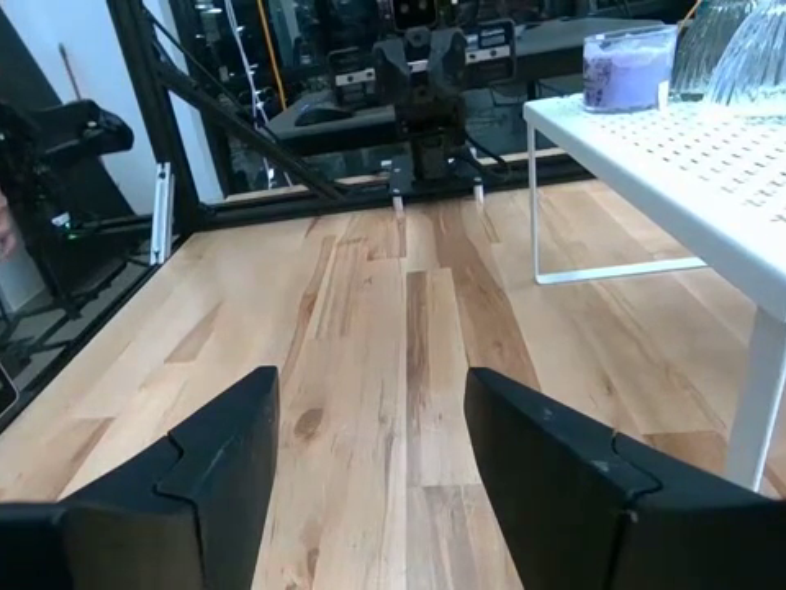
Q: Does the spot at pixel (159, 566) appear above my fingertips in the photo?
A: No.
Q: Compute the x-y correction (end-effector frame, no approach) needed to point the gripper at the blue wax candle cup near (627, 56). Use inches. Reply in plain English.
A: 6.4 inches to the right and 3.1 inches up, then it's aligned.
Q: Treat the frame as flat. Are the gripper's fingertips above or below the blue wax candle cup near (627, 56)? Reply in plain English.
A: The gripper's fingertips appear below the blue wax candle cup near (627, 56) in the frame.
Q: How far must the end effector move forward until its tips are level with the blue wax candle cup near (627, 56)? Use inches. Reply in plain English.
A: 9.6 inches forward.
